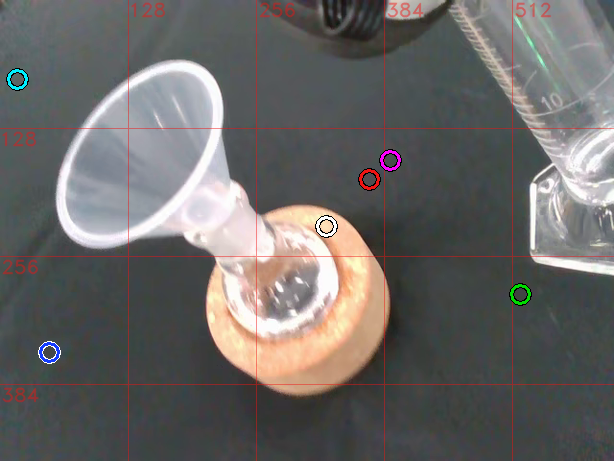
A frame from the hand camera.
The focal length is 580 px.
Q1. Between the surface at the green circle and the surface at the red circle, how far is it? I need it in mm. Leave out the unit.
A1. 98

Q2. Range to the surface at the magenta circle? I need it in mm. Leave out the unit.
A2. 304

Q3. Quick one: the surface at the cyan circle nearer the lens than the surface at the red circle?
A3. No

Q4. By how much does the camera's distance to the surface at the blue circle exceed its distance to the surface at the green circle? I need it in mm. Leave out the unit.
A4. 86

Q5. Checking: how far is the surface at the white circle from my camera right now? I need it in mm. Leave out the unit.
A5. 261

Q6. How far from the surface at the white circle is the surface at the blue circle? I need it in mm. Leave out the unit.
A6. 182

